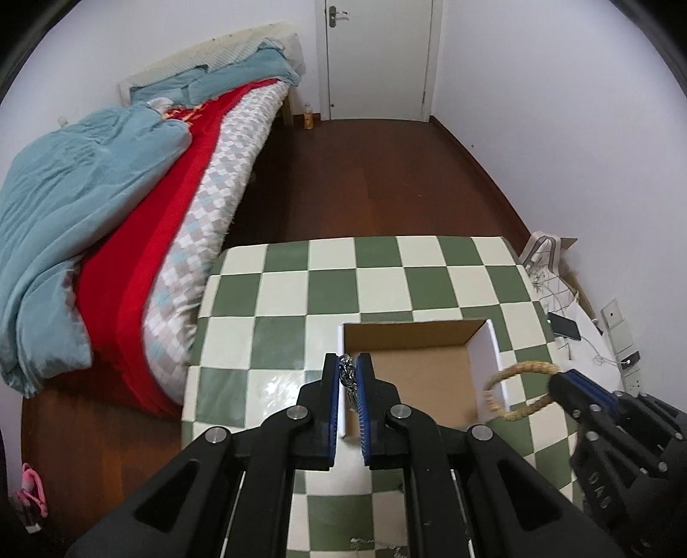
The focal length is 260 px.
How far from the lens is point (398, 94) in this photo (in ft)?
5.403

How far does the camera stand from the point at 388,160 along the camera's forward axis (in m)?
1.410

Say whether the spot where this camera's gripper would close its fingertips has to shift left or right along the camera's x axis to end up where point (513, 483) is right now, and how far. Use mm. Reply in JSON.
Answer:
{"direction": "right", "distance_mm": 43}

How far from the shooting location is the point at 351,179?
4.216 feet

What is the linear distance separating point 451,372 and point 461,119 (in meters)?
1.774

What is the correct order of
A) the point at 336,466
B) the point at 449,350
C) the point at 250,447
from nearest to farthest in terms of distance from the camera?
the point at 250,447 < the point at 336,466 < the point at 449,350

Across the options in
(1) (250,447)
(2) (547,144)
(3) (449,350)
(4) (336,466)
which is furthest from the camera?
(2) (547,144)

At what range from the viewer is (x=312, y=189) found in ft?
4.050

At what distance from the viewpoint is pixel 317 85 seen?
155.6 cm

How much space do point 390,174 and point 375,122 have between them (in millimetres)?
893

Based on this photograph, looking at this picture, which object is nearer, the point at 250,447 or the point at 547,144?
the point at 250,447

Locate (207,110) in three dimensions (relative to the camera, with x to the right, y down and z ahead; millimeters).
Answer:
(-656, -858, 898)

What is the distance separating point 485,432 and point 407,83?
229.5 centimetres

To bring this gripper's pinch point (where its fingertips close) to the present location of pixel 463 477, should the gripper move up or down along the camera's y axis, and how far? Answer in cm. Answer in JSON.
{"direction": "down", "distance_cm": 1.8}

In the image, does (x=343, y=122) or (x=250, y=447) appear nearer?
(x=250, y=447)

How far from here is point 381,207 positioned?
1154mm

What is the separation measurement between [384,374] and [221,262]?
318 millimetres

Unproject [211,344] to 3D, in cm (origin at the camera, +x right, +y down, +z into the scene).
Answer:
(-18.8, 7.5, 32.9)

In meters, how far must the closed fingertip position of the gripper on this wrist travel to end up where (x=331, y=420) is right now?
0.057

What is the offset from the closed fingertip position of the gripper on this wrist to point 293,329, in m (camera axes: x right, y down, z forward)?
(-0.069, 0.016, 0.214)

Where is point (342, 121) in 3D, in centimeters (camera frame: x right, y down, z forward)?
(-2.4, -136.6, 180.6)

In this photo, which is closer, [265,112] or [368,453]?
[368,453]

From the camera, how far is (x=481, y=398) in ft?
0.884

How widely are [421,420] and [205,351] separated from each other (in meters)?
0.337

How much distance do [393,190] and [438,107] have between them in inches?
46.16

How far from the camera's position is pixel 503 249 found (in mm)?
430

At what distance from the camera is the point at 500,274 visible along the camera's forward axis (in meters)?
0.396
